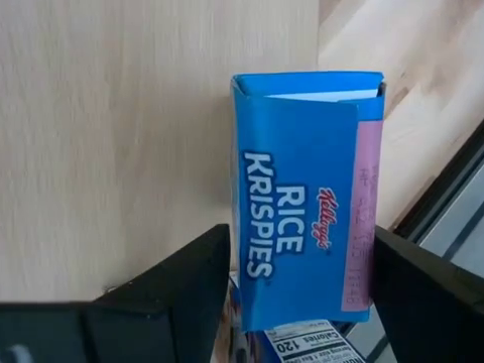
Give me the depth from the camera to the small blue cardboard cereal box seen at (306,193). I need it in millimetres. About 83 millimetres
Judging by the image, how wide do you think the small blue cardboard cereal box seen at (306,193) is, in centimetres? About 3.7 centimetres
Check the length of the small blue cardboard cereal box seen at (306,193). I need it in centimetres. About 6.7 centimetres
